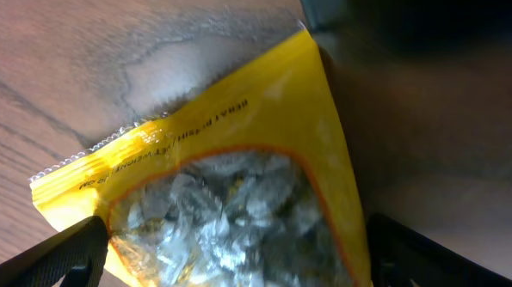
Q1. How far apart are the jaw tips and the yellow snack packet, in cm? Answer in JSON.
A1. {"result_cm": 2.0}

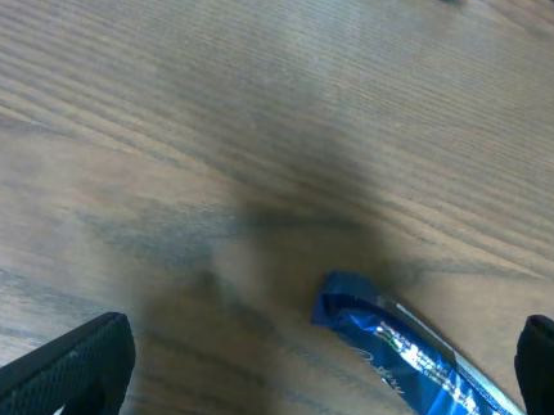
Q2. How far apart are the jaw tips and the blue-edged packet @ x=419, y=366, in cm? Answer in JSON.
A2. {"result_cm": 10.6}

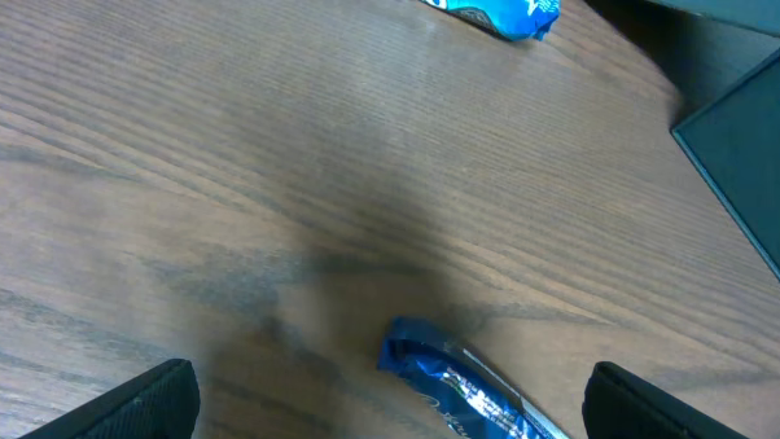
Q3. How far apart are the jaw tips and the bright blue packet @ x=516, y=18, in cm? Answer in JSON.
A3. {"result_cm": 26.2}

